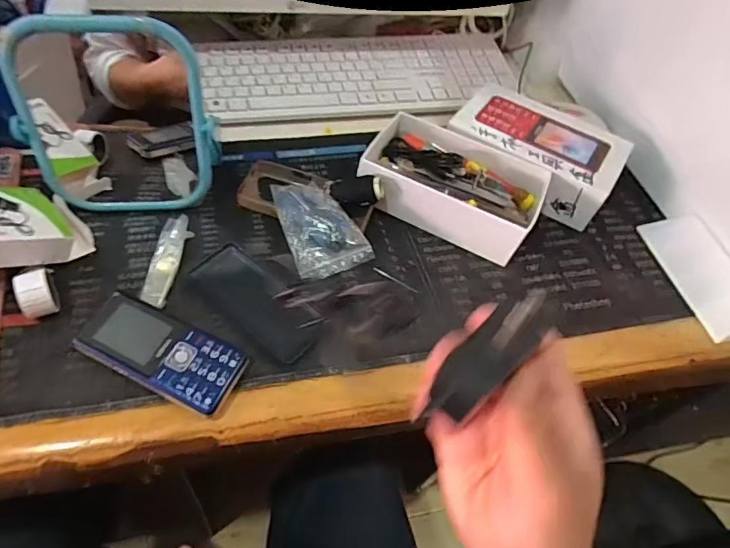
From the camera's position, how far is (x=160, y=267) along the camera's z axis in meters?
0.422

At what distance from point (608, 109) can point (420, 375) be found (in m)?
0.446

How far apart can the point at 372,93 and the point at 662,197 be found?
0.340 metres

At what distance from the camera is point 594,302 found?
49.0 centimetres

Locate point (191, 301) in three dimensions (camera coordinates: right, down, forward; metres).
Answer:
(-0.148, 0.023, 0.405)

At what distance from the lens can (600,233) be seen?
54.4 centimetres

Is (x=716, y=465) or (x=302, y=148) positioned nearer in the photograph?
(x=302, y=148)

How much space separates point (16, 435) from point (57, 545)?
0.962 ft

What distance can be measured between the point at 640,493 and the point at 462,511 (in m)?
1.071

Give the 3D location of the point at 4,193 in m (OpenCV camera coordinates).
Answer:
(-0.308, -0.069, 0.388)

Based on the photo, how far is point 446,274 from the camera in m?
0.475

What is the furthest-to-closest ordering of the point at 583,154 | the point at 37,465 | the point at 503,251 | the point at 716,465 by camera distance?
the point at 716,465
the point at 583,154
the point at 503,251
the point at 37,465

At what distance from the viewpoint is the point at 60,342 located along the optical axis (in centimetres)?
37.0

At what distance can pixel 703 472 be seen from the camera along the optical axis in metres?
1.343

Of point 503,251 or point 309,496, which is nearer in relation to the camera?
point 503,251

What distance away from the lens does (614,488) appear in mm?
1157

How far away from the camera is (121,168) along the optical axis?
1.700 feet

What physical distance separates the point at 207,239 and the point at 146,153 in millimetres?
170

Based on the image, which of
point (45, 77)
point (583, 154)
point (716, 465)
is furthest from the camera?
point (45, 77)

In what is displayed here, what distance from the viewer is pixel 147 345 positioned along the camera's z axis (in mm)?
361

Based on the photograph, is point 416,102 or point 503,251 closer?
point 503,251

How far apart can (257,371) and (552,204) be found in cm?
34.8

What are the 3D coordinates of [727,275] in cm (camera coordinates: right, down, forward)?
(33.1, 0.2, 49.8)
